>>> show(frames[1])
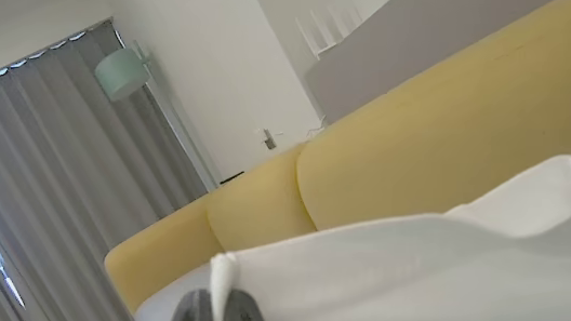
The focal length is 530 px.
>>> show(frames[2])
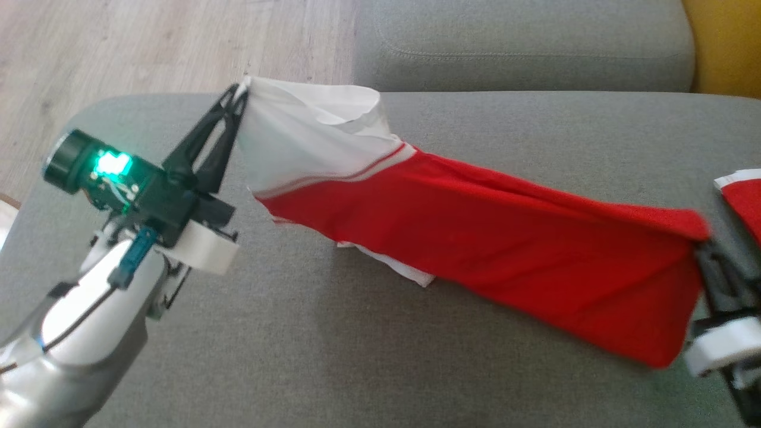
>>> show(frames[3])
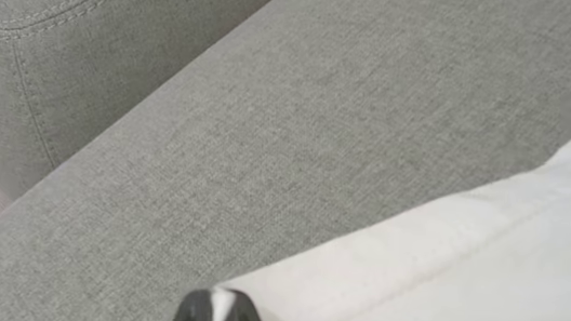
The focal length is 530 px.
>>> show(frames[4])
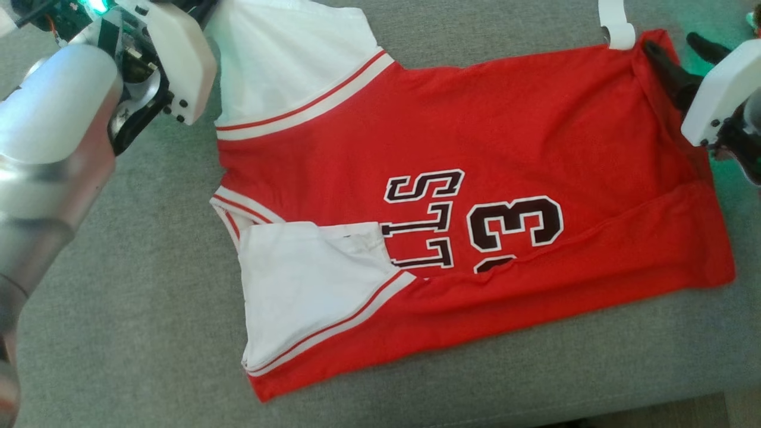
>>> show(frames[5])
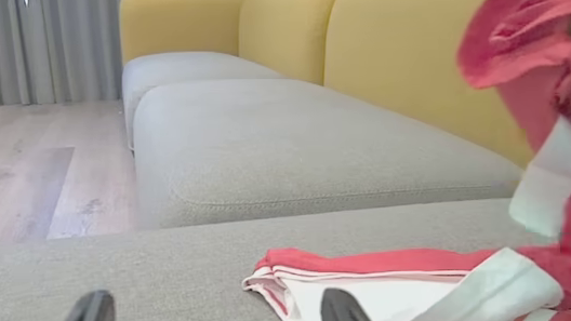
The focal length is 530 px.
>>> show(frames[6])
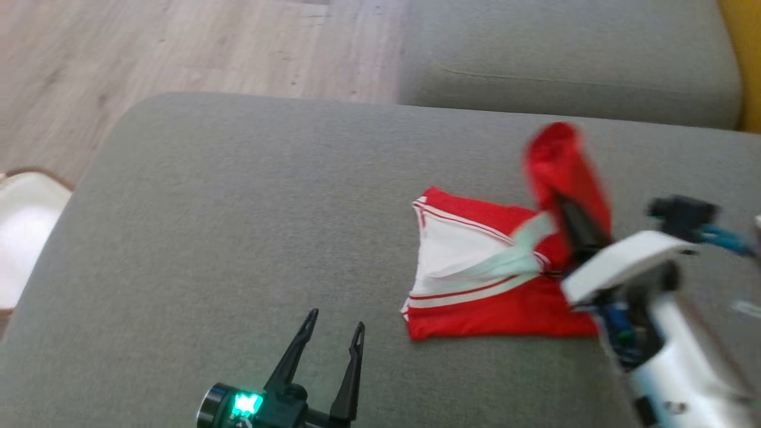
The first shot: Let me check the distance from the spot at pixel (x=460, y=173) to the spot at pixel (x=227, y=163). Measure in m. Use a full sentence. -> The Euclidean distance from the spot at pixel (x=460, y=173) to the spot at pixel (x=227, y=163) measures 2.20 m.
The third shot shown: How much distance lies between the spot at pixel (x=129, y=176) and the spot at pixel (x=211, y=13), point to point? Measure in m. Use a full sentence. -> The spot at pixel (x=211, y=13) lies at a distance from the spot at pixel (x=129, y=176) of about 0.18 m.
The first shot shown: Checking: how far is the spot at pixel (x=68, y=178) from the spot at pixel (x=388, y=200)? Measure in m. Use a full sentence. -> A string stretched from the spot at pixel (x=68, y=178) to the spot at pixel (x=388, y=200) would measure 2.74 m.
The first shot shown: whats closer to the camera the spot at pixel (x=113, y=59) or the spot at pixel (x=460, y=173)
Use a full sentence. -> In the comparison between the spot at pixel (x=113, y=59) and the spot at pixel (x=460, y=173), the closer to the camera is the spot at pixel (x=460, y=173).
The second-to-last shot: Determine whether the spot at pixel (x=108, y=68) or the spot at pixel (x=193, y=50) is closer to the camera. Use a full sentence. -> Of the spot at pixel (x=108, y=68) and the spot at pixel (x=193, y=50), the one in front from the camera's view is the spot at pixel (x=193, y=50).
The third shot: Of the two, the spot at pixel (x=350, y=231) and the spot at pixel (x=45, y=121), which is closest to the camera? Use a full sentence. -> Of the spot at pixel (x=45, y=121) and the spot at pixel (x=350, y=231), the one nearer the lens is the spot at pixel (x=350, y=231).
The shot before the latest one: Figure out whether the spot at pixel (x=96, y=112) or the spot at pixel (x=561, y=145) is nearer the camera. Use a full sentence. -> Depth-wise, of the spot at pixel (x=561, y=145) and the spot at pixel (x=96, y=112), the nearer is the spot at pixel (x=561, y=145).
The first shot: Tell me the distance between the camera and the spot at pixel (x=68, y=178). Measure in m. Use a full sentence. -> Measured from the camera, the spot at pixel (x=68, y=178) is 3.45 m away.
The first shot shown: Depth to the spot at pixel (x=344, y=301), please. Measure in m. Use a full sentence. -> The spot at pixel (x=344, y=301) is at a depth of 0.11 m.
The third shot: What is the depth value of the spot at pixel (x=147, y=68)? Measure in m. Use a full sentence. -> Along the camera's viewing axis, the spot at pixel (x=147, y=68) is 0.32 m out.
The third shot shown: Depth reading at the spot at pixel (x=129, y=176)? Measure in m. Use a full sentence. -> Along the camera's viewing axis, the spot at pixel (x=129, y=176) is 0.18 m out.
